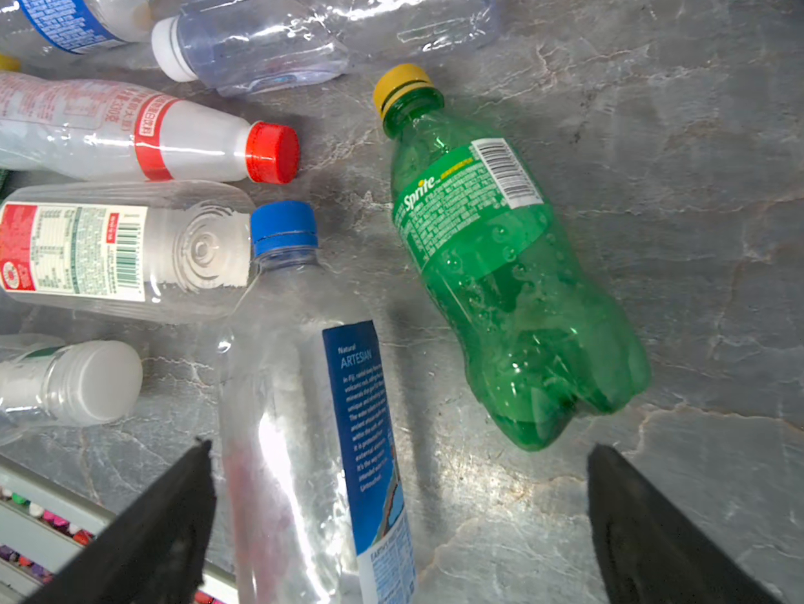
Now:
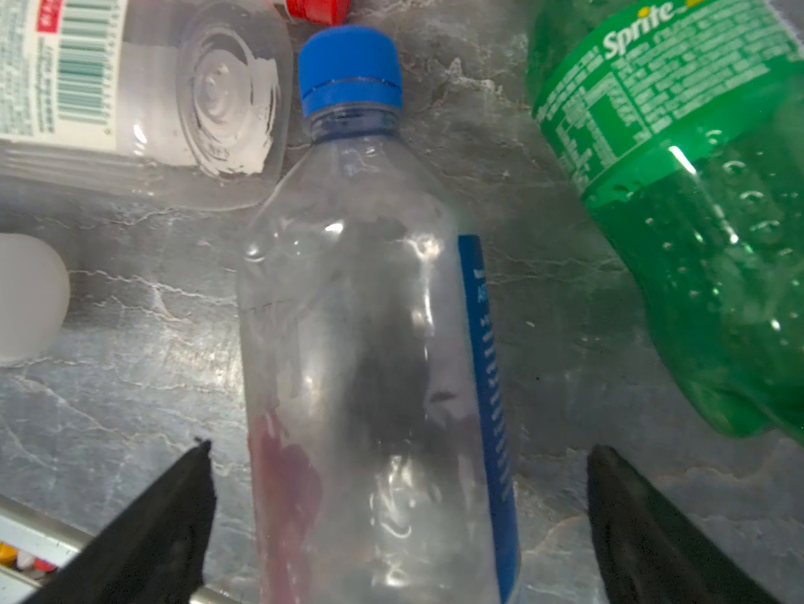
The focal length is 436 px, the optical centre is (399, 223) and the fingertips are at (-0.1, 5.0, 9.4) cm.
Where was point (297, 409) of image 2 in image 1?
[248, 448]
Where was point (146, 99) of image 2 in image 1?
[157, 270]
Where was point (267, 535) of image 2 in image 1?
[239, 533]
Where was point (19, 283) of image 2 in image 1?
[112, 371]
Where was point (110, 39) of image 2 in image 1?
[137, 245]
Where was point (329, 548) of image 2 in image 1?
[272, 542]
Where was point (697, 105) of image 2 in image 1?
[445, 240]
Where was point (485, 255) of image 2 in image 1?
[383, 330]
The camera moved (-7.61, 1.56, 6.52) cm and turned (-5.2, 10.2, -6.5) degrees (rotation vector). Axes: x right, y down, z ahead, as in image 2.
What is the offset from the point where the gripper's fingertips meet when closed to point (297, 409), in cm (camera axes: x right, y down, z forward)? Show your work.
In image 1: (248, 448)
Lens distortion: small
Without the rotation = (248, 448) rotated by (5.2, -10.2, 6.5) degrees = (139, 393)
Shift in x = 139 - 297 = -158 px
Pixels from centre = 139 - 399 = -260 px
Depth = (focal length · move right - pixels from centre · move ahead) / shift = (436 · (-7.61) - (-260) · 6.52) / (-158) = (-3317.96 - (-1695.2)) / (-158) = -1622.76 / (-158) = 10.3 cm
Right of the camera ≈ -2.4 cm
Down from the camera ≈ 4.1 cm
From the fingertips = (right, down, depth) - fingertips = (-2.4, 4.1, 10.3) - (-0.1, 5.0, 9.4) = (-2.3, -0.9, 0.9) cm
Between the fingers? maybe
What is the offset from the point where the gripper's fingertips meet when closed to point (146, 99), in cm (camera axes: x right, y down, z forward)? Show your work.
In image 1: (157, 270)
Lens distortion: small
Without the rotation = (157, 270) rotated by (5.2, -10.2, 6.5) degrees = (42, 198)
Shift in x = 42 - 146 = -104 px
Pixels from centre = 42 - 399 = -357 px
Depth = (focal length · move right - pixels from centre · move ahead) / shift = (436 · (-7.61) - (-357) · 6.52) / (-104) = (-3317.96 - (-2327.64)) / (-104) = -990.32 / (-104) = 9.5 cm
Right of the camera ≈ -5.6 cm
Down from the camera ≈ -2.5 cm
From the fingertips = (right, down, depth) - fingertips = (-5.6, -2.5, 9.5) - (-0.1, 5.0, 9.4) = (-5.5, -7.5, 0.1) cm
Between the fingers? no
